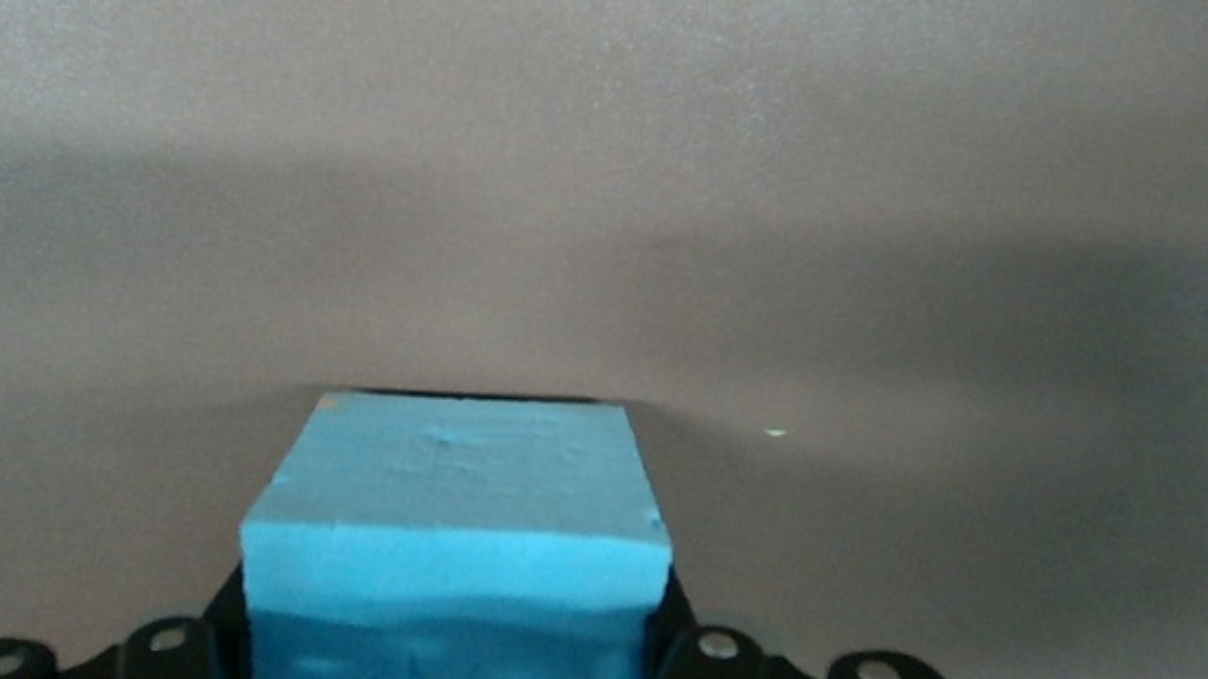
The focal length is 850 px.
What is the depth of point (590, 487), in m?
0.136
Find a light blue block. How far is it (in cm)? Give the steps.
Pixel: (457, 555)
Edges: (247, 588), (662, 588)
Size in pixels = 662 - 247 = 415 px
True size ≈ 6.0 cm
Depth = focal length * true size / size in pixels = 850 * 6.0 / 415 = 12.3 cm
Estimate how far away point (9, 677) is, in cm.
10.3
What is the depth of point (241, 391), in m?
0.179
